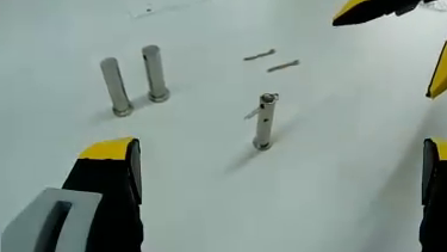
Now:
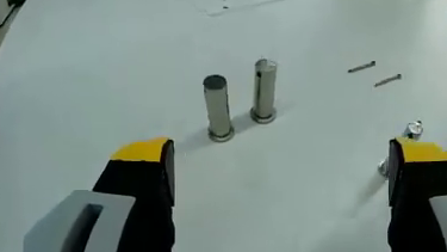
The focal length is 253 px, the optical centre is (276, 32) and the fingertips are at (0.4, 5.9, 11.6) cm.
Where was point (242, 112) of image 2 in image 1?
[140, 95]
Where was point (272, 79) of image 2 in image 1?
[156, 62]
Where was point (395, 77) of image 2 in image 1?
[291, 63]
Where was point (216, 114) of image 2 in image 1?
[116, 94]
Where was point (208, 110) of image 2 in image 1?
[107, 88]
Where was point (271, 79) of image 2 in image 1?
[155, 62]
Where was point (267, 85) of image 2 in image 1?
[153, 68]
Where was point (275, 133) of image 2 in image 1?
[171, 111]
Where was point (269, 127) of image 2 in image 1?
[164, 105]
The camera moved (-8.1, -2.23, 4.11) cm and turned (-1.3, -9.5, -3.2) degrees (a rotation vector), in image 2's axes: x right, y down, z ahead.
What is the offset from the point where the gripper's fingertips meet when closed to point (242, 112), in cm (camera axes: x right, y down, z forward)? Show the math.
Match in image 1: (140, 95)
Lens distortion: too large to triangulate
Depth by eye ≈ 25.0 cm
Right of the camera ≈ -3.5 cm
Down from the camera ≈ 8.2 cm
Offset = (right, down, depth) - fingertips = (-3.5, 8.2, 25.0) - (0.4, 5.9, 11.6) = (-3.9, 2.3, 13.4) cm
Between the fingers? no
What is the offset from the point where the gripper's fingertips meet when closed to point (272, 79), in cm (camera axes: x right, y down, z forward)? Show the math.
Match in image 1: (156, 62)
Lens distortion: too large to triangulate
Depth by eye ≈ 22.3 cm
Right of the camera = (x - centre x) · depth / focal length = (272 - 276) · 22.3 / 253 = -0.4 cm
Down from the camera = (y - centre y) · depth / focal length = (79 - 32) · 22.3 / 253 = 4.1 cm
Offset = (right, down, depth) - fingertips = (-0.4, 4.1, 22.3) - (0.4, 5.9, 11.6) = (-0.8, -1.8, 10.7) cm
Between the fingers? no
